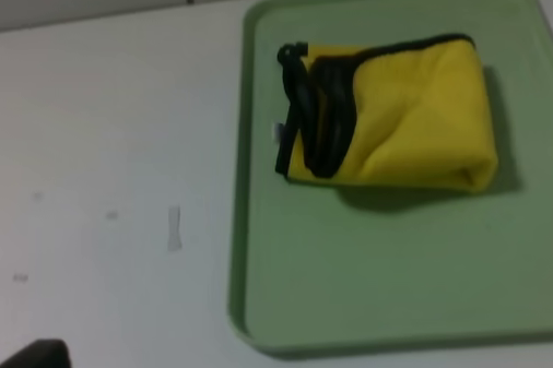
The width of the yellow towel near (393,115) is 6 inches.
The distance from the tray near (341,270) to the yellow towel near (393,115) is 5 inches.
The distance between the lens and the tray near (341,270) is 18 inches.
